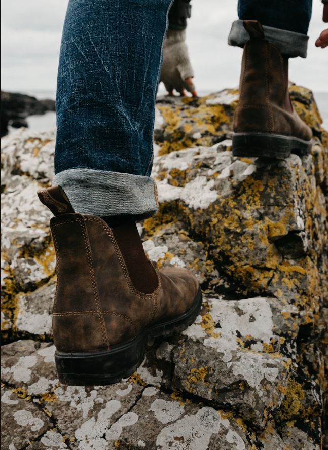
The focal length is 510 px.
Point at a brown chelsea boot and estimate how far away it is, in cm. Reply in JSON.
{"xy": [109, 297], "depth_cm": 54.8}
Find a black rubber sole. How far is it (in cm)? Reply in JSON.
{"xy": [117, 353], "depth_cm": 54.0}
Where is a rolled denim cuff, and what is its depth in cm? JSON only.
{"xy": [109, 192], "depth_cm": 50.6}
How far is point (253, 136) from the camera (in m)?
0.719
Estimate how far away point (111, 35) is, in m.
0.498
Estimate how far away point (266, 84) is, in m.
0.725
